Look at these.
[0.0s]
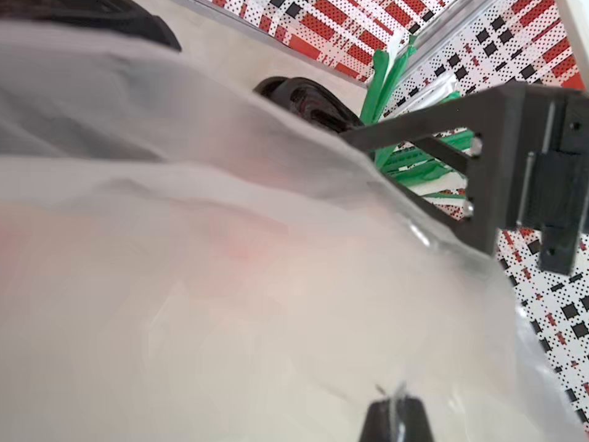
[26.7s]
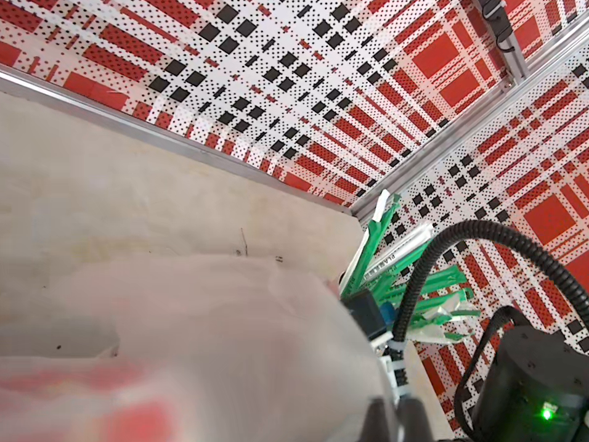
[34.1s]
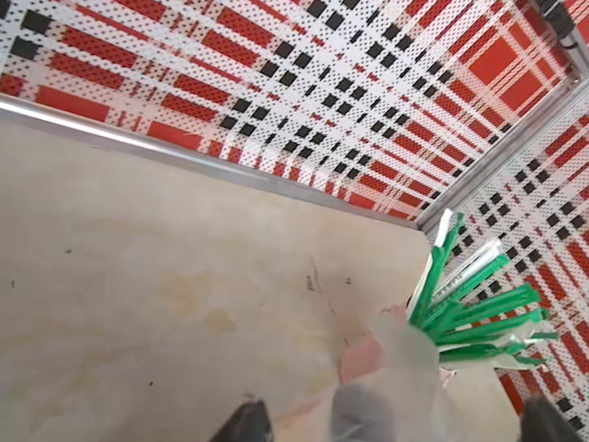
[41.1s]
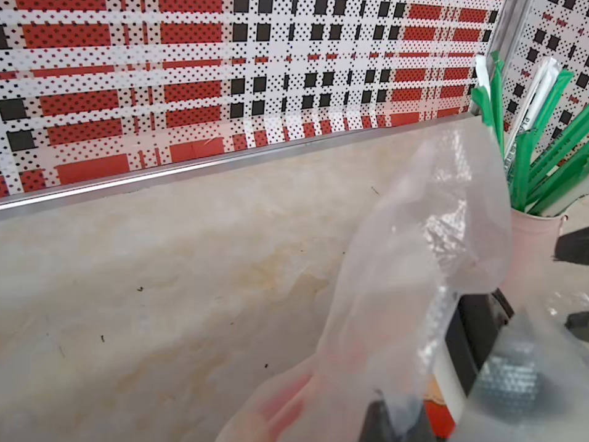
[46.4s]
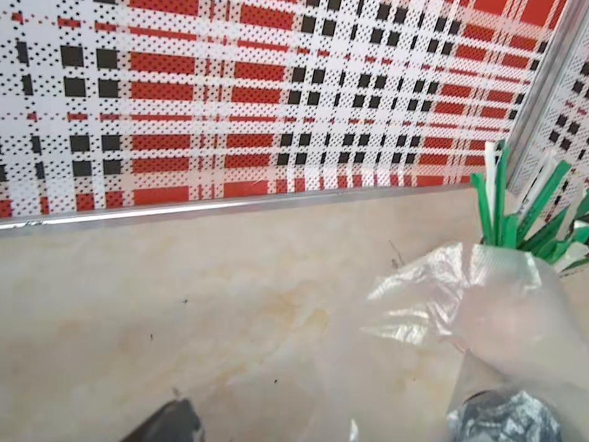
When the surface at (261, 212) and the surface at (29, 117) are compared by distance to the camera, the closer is the surface at (29, 117).
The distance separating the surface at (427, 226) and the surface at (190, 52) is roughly 0.413 metres.
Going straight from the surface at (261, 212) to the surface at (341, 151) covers 0.183 metres.
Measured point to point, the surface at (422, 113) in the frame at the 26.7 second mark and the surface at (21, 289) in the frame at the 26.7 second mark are 0.650 metres apart.
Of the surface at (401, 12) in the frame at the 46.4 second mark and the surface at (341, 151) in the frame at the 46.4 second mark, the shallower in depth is the surface at (401, 12) in the frame at the 46.4 second mark.
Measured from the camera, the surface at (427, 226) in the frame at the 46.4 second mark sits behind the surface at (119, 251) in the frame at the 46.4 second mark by 0.127 metres.
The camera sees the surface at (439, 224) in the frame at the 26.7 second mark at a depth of 0.836 metres.
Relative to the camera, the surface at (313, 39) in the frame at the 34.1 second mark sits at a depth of 0.537 metres.
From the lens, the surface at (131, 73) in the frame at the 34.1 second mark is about 0.533 metres away.
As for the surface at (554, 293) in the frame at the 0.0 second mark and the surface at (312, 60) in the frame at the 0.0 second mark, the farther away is the surface at (312, 60) in the frame at the 0.0 second mark.
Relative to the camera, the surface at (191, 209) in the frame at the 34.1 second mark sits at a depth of 0.530 metres.
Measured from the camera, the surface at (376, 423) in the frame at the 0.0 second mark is 0.086 metres away.
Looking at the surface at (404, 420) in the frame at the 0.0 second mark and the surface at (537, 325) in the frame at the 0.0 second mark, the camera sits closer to the surface at (404, 420) in the frame at the 0.0 second mark.
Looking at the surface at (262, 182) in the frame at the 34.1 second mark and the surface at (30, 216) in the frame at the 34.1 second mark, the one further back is the surface at (262, 182) in the frame at the 34.1 second mark.
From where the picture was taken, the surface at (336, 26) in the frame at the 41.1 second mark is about 0.573 metres away.
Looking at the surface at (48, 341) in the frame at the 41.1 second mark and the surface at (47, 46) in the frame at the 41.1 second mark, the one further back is the surface at (47, 46) in the frame at the 41.1 second mark.
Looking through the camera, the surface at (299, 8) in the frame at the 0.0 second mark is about 0.652 metres away.
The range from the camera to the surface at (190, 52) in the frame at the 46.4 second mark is 0.532 metres.
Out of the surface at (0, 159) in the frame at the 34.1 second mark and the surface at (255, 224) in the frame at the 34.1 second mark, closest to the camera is the surface at (0, 159) in the frame at the 34.1 second mark.
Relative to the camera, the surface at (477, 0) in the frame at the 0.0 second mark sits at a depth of 0.680 metres.
